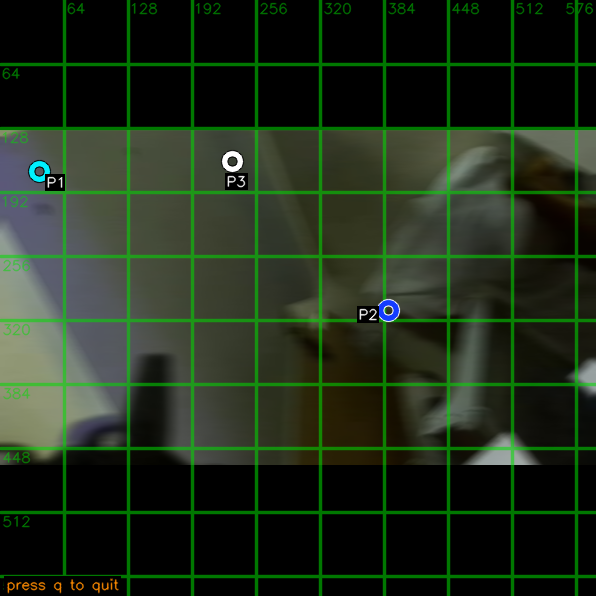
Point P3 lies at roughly 115.8 centimeters from the camera.
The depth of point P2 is 131.9 centimeters.
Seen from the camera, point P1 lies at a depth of 44.0 centimeters.
